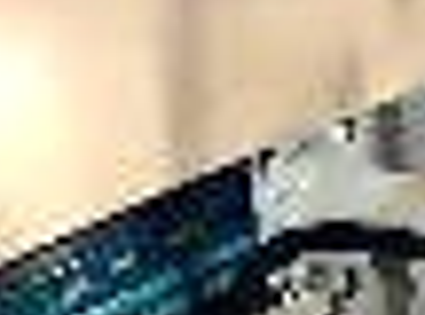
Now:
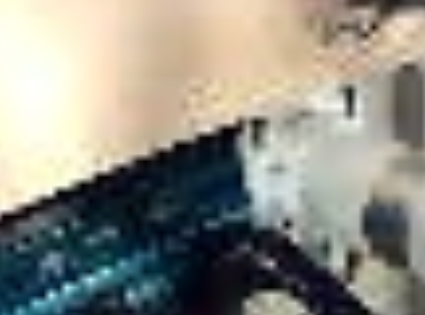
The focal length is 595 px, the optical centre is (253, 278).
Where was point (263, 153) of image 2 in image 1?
[271, 183]
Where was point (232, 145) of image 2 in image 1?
[245, 175]
